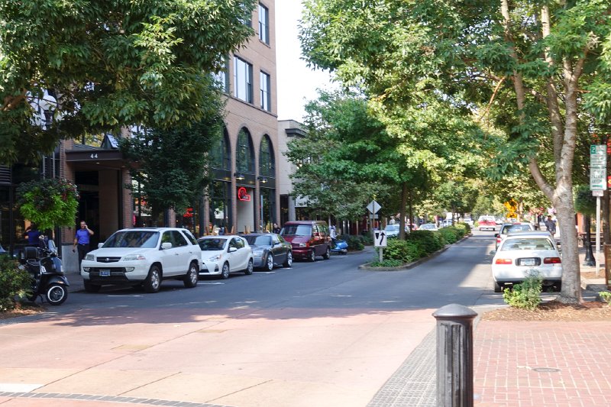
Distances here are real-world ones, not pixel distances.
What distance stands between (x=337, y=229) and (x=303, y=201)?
661 cm

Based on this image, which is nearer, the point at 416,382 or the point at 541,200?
the point at 416,382

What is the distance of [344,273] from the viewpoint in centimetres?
2430

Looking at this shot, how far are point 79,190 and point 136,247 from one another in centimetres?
1052

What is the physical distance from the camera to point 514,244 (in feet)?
55.3

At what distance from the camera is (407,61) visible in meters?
12.6

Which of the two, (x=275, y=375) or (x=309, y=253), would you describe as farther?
(x=309, y=253)

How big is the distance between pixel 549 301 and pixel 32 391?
9238 mm

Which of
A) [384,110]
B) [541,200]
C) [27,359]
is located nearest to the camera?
[27,359]

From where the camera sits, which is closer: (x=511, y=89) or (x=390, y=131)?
(x=511, y=89)

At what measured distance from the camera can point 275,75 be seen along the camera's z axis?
150ft

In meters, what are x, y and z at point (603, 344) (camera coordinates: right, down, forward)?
(4.02, 1.89, 9.24)

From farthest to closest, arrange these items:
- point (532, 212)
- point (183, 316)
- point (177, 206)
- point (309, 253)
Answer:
point (532, 212)
point (309, 253)
point (177, 206)
point (183, 316)

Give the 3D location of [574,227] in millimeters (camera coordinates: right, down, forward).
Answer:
(4890, 444, 12469)

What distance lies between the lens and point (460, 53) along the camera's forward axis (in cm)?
1254

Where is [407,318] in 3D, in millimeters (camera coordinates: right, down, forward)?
(1836, 2077, 12359)

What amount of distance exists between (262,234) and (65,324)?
16.0m

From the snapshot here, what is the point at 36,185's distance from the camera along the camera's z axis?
642 inches

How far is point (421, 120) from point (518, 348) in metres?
18.2

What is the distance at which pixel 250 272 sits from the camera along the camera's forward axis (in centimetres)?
2469

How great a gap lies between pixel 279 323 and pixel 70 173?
628 inches

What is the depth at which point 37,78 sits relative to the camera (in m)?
13.8

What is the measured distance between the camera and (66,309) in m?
14.4
